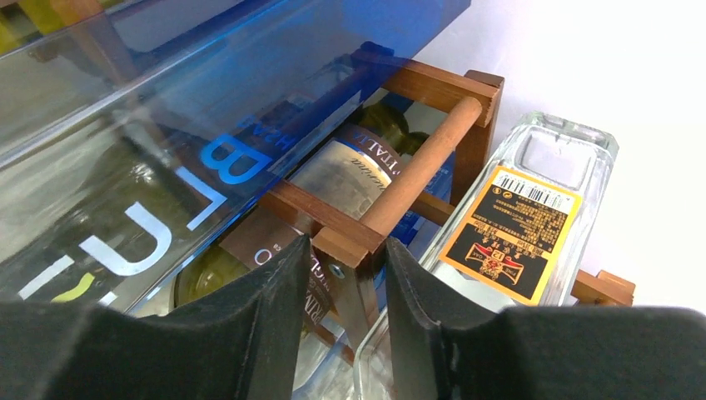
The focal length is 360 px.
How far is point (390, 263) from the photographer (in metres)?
0.113

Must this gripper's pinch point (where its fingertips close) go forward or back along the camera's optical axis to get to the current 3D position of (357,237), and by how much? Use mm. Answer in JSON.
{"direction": "back", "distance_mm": 20}

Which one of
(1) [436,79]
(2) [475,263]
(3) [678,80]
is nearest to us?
(2) [475,263]

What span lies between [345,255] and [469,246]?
2.81 inches

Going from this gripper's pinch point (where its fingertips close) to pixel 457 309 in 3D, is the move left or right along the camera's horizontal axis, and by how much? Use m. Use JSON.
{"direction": "right", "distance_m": 0.026}

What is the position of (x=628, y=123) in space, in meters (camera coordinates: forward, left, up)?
(0.254, -0.191, 0.053)

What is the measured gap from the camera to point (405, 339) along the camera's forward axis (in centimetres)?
7.8

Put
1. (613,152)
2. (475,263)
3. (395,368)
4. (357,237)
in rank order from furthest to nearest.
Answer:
(613,152) → (475,263) → (357,237) → (395,368)

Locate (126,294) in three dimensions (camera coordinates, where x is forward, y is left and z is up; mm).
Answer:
(110, 71, -29)

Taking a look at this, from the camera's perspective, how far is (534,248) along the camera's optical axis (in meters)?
0.165

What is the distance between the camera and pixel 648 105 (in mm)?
243

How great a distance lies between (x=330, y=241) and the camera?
12.9 cm

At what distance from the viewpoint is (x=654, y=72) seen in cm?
23.6

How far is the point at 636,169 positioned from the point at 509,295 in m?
0.184

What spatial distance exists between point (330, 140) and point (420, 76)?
0.199 feet

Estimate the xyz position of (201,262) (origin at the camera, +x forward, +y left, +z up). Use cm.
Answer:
(16.9, 7.4, -3.0)

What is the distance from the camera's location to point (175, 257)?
11.6 cm

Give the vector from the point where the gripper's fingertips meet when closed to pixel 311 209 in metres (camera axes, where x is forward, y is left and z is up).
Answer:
(-0.012, 0.012, 0.014)

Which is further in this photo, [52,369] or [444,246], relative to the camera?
[444,246]

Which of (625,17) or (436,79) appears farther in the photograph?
(625,17)

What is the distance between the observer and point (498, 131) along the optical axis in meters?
0.333

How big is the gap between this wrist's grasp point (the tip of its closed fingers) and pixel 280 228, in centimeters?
3.8

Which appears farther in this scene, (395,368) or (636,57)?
(636,57)

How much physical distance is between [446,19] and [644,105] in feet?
0.513

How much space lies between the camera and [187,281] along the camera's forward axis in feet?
0.561

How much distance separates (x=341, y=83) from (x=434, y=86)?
5.9 centimetres

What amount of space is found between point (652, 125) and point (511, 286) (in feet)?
0.605
